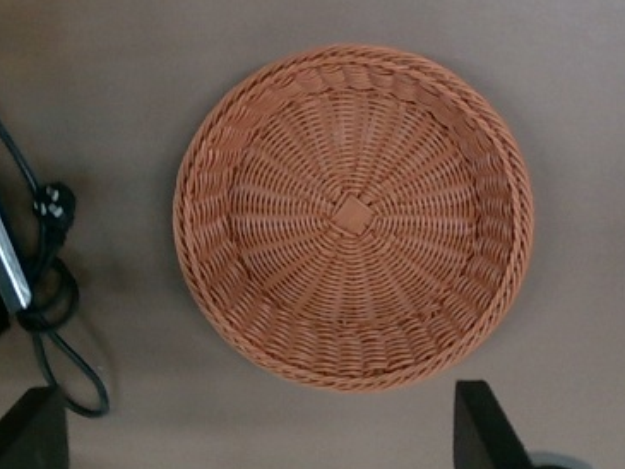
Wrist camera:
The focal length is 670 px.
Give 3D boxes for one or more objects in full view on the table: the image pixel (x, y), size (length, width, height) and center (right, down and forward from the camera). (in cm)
brown wicker basket: [357, 218]; [28.5, 28.3, 5.9]; [3.4, -1.3, 57.0] cm

